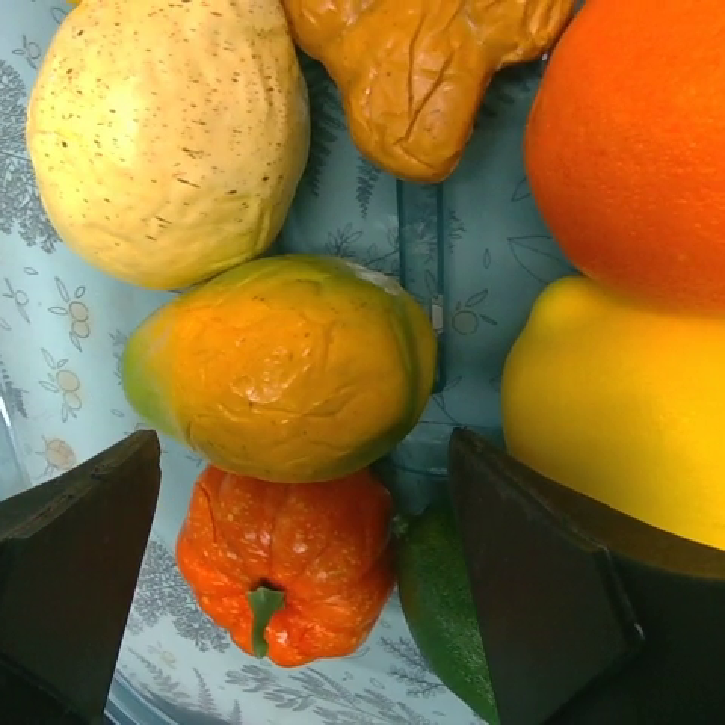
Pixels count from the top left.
- Is the orange-green fruit at (289,369) small enough across to fit a 0.04 m opening? Reply YES or NO.
- NO
- I'm trying to figure out if the pumpkin at (286,565) or the orange-green fruit at (289,369) is closer to the camera. Which?
- The orange-green fruit
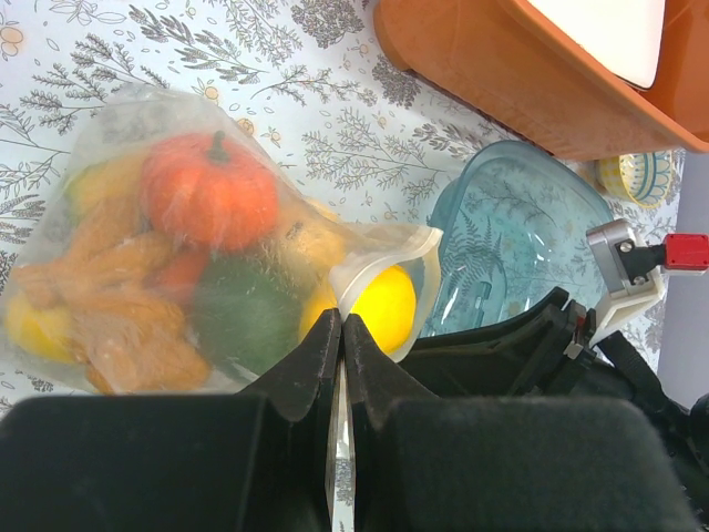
- Is the orange pumpkin at (207,193) small enough across to fit a 0.1 m opening? Reply YES or NO.
- YES
- I'm trying to figure out if the blue dish or the orange pumpkin at (207,193) is closer to the camera. Which?
- The orange pumpkin
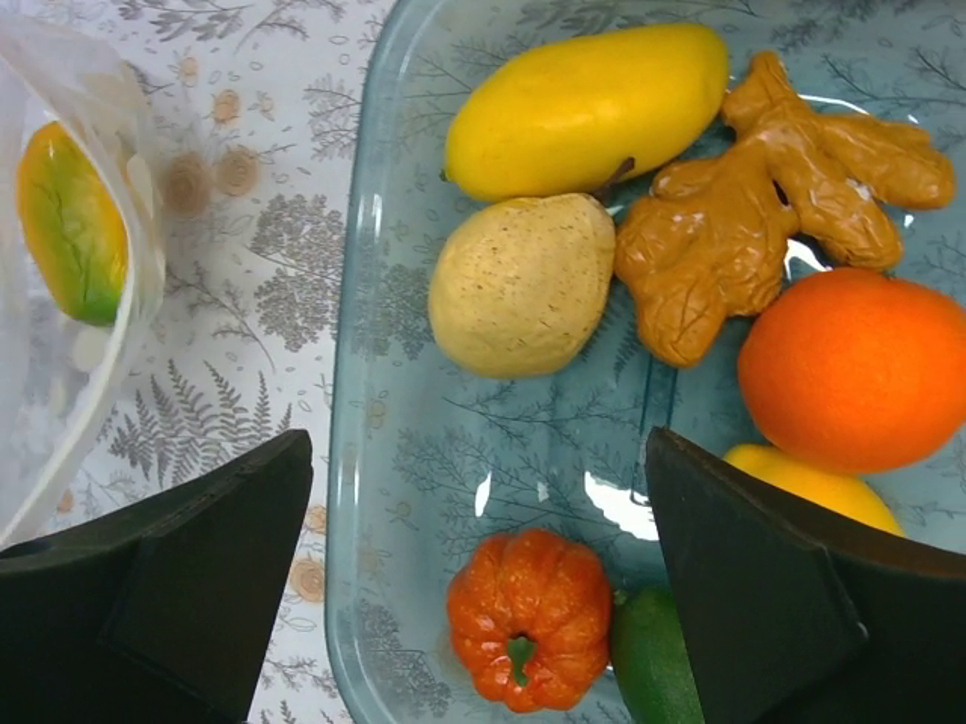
- Is the yellow mango at (575,106) small enough across to fit a 0.1 m opening? Reply YES or NO.
- YES
- I'm trying to figure out if the brown ginger root or the orange-green fruit at (853,362) is closer to the camera. Which?
- The orange-green fruit
